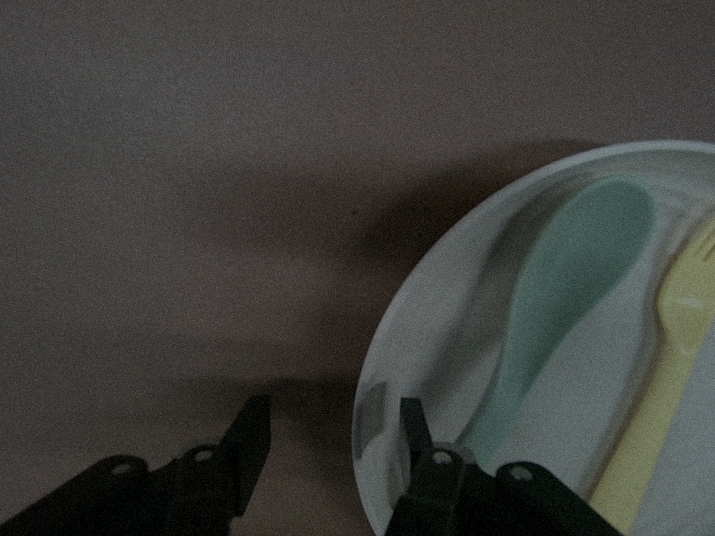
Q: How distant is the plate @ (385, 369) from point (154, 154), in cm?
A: 10.9 cm.
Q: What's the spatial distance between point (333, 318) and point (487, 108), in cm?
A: 9.5 cm.
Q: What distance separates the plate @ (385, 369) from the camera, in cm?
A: 15.7 cm.
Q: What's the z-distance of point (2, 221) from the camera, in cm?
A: 14.5 cm.
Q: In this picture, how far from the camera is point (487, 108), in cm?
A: 15.3 cm.
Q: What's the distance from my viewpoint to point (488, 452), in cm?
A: 16.1 cm.
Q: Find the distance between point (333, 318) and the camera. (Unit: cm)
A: 16.6 cm.
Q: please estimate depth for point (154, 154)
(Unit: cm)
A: 14.5 cm.
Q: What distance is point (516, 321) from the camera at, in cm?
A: 15.2 cm.
